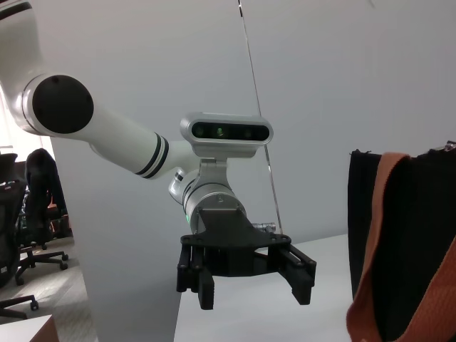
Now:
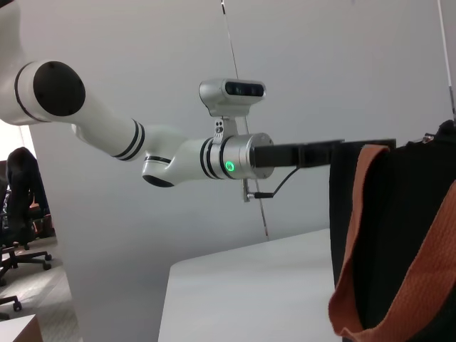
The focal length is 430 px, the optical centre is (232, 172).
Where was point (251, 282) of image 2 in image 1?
[266, 288]
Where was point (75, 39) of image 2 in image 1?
[93, 43]
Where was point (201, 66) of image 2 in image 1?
[218, 70]
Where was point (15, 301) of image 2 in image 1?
[32, 300]
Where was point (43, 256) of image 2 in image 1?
[60, 256]
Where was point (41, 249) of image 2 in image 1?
[58, 248]
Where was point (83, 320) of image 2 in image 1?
[99, 322]
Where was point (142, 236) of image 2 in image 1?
[158, 240]
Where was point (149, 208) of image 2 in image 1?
[165, 211]
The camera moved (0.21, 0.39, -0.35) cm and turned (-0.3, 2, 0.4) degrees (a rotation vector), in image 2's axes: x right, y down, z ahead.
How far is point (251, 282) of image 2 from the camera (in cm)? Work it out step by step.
Match in image 1: (266, 288)
Lens distortion: small
Without the rotation = (266, 288) rotated by (0.3, -2, -0.4) degrees = (252, 285)
Parallax in y = 285 - 282 = 3 px, too small to triangulate
Depth ~ 68.1 cm
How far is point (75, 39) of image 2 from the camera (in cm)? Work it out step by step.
Match in image 1: (93, 43)
Lens distortion: small
Without the rotation = (93, 43) rotated by (0.3, -2, -0.4) degrees = (75, 40)
Parallax in y = 40 - 39 = 1 px, too small to triangulate
Depth ~ 80.2 cm
